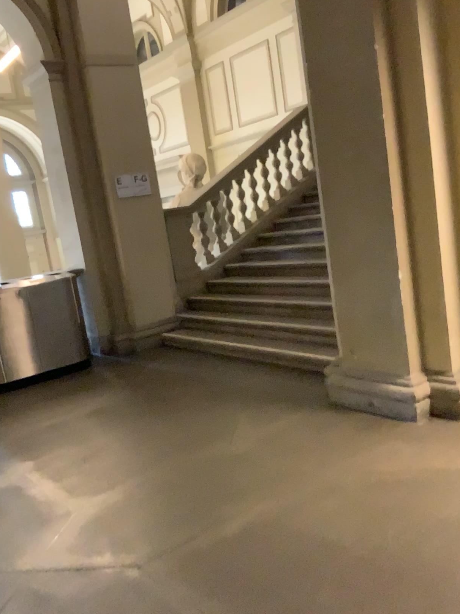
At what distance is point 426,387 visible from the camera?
366 centimetres

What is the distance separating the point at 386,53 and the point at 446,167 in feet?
2.39

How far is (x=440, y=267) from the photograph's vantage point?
3.58 meters

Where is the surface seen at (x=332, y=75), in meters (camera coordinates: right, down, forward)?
(0.61, -1.38, 3.69)

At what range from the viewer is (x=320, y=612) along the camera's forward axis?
6.86 feet

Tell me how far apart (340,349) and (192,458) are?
4.17ft

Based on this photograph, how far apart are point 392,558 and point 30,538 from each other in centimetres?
169

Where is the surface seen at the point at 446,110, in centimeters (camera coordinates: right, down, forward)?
(123, -112, 351)

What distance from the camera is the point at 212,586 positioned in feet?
7.60

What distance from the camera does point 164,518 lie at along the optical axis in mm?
2911

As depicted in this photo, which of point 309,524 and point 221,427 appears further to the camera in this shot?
point 221,427

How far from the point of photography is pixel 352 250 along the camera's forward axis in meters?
3.87

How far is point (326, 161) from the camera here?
3836 mm

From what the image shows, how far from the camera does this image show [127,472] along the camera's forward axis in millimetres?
3513

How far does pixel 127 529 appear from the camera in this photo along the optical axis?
286 centimetres

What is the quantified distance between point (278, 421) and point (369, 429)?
2.04ft

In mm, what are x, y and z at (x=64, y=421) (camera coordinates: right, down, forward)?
(-1253, 865, 4597)

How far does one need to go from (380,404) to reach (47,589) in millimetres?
2241

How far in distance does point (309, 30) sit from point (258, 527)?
2876mm
